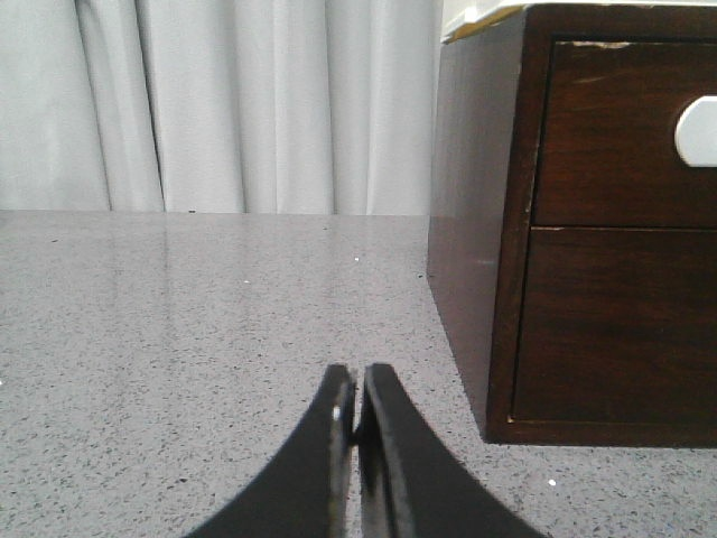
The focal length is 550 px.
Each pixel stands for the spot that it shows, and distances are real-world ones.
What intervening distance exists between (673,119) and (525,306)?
0.103m

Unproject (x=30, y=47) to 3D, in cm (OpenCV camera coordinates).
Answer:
(-39.6, -24.0, 67.2)

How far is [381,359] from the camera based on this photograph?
1.213 feet

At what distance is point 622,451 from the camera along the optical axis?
11.13 inches

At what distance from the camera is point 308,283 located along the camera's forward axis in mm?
503

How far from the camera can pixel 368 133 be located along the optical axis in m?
0.726

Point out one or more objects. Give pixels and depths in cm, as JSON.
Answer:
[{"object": "dark wooden cabinet", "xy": [471, 224], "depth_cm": 32.3}]

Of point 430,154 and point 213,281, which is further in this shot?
point 430,154

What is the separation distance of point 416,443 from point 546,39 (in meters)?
0.201

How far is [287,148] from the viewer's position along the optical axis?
2.356ft

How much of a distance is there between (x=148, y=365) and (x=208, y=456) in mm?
106

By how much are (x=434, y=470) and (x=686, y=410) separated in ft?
0.847

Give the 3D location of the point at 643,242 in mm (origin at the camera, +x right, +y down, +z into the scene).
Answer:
(129, -2, 253)

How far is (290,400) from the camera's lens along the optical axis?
0.320 meters

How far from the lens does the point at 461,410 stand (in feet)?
1.031

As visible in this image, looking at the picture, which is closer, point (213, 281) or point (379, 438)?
point (379, 438)

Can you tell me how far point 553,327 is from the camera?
265 millimetres

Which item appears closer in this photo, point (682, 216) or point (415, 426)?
point (415, 426)
